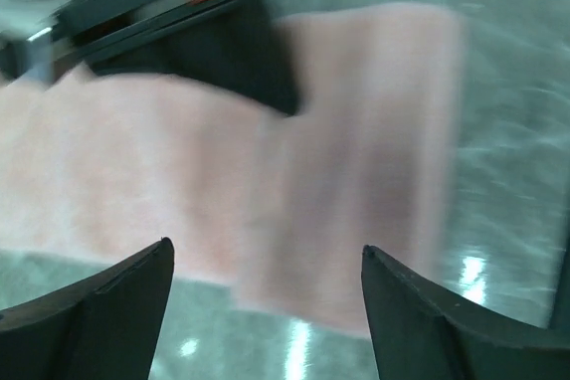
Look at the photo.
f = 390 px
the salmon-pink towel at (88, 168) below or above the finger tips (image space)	Above
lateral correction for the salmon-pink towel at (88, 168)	Left by 0.152 meters
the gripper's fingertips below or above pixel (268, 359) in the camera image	Above
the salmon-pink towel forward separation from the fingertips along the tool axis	0.138 meters
